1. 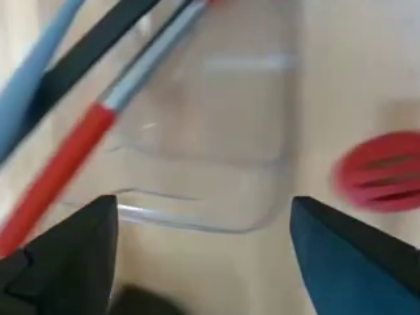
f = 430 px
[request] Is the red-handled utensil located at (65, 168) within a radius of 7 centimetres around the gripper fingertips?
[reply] no
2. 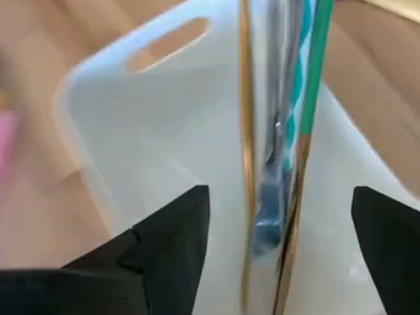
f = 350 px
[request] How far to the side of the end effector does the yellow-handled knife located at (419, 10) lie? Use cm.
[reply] right by 11.8 centimetres
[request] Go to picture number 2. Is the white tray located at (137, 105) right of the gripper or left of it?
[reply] left
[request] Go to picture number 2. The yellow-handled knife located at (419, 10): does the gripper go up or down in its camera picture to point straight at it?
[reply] up
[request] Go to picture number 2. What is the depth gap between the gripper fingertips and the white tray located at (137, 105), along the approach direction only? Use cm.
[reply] 12.9 centimetres
